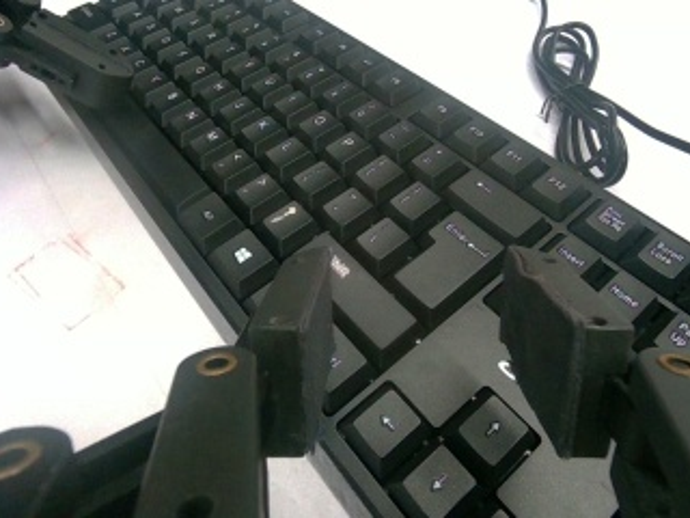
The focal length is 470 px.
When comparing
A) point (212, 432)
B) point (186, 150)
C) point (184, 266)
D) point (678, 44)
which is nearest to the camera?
point (212, 432)

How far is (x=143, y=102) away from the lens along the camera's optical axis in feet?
0.722

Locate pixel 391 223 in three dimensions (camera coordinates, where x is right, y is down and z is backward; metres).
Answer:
(0.016, -0.012, -0.158)

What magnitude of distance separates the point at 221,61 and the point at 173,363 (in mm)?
146

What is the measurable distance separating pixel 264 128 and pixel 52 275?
0.326ft

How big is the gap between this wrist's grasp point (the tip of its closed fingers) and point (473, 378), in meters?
0.037

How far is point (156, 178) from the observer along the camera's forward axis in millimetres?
187

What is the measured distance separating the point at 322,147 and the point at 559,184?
9.0 centimetres

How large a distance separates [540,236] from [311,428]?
107 millimetres

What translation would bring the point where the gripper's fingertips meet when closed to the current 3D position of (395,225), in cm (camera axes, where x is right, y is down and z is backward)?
(0.1, -1.8, -4.6)

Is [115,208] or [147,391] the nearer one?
[147,391]

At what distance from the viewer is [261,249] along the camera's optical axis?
0.523 ft

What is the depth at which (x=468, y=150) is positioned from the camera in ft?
0.575

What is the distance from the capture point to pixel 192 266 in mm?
165

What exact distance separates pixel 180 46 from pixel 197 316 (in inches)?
5.86

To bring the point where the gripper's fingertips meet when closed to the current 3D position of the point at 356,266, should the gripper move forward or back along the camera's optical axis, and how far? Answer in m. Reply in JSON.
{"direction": "forward", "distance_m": 0.039}

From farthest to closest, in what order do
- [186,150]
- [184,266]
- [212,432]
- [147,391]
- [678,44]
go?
[678,44], [186,150], [184,266], [147,391], [212,432]

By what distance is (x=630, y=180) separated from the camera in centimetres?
18.7

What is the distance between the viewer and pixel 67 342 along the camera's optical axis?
16.8 centimetres

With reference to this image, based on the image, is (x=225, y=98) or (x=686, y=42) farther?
(x=686, y=42)

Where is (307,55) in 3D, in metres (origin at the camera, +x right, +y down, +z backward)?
(-0.018, -0.096, -0.223)

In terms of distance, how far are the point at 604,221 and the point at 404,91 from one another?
99 millimetres

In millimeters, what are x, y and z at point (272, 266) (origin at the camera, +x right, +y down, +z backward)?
(-24, 2, -157)

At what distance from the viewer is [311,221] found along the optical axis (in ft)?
0.533

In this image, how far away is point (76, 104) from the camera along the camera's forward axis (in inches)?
9.14

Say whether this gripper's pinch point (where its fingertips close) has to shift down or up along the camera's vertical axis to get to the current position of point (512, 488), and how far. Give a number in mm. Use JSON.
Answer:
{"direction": "down", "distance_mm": 50}

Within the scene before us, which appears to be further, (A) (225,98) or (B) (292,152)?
(A) (225,98)
